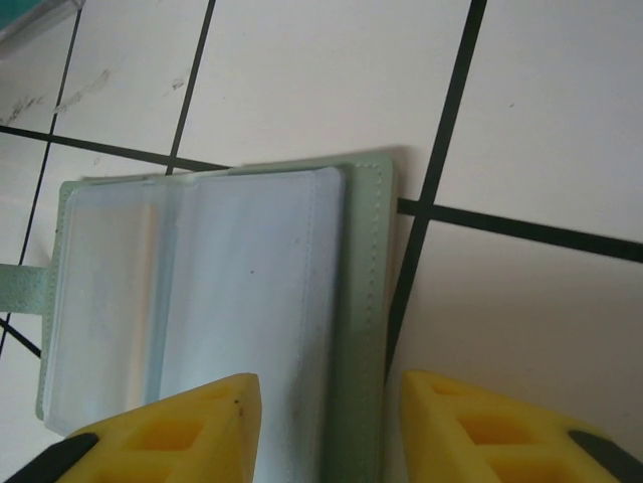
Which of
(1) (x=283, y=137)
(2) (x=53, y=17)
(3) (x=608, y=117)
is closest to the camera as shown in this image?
(3) (x=608, y=117)

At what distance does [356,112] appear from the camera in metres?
0.111

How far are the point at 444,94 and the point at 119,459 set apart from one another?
100 millimetres

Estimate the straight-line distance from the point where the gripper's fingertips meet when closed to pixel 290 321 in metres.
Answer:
0.021

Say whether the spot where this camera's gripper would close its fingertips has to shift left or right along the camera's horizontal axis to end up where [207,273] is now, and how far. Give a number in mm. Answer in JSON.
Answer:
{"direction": "left", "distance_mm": 37}

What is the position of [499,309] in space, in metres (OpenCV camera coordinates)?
(0.039, 0.014, 0.087)

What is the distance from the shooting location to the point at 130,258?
0.463 feet

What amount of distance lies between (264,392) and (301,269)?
0.035 m

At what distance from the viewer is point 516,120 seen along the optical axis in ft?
0.293

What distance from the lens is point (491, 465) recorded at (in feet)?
0.184

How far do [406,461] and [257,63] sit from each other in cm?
12.4

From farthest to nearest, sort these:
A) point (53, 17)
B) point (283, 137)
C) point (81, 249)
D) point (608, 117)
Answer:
point (53, 17)
point (81, 249)
point (283, 137)
point (608, 117)

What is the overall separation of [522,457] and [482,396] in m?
0.018

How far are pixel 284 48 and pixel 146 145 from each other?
2.78 inches

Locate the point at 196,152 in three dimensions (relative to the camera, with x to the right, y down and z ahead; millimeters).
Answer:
(-45, -34, 143)

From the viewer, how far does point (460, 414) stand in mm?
69

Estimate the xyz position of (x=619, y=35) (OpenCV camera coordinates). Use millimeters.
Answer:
(61, -43, 81)

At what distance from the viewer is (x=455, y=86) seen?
9.7 centimetres

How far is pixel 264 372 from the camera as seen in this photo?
10.7 centimetres

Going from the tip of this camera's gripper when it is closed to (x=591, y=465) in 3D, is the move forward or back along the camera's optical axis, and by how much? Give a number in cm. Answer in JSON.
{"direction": "back", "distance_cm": 3.9}

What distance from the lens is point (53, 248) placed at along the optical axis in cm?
17.3

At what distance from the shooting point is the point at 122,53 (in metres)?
0.175

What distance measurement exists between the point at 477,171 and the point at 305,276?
0.161ft

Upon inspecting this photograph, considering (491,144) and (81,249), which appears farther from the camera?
(81,249)

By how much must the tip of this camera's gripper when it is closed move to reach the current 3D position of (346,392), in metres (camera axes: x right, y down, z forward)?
(0.004, 0.002, 0.004)

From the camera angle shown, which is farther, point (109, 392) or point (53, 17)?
point (53, 17)

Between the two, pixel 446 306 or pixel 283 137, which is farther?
pixel 283 137
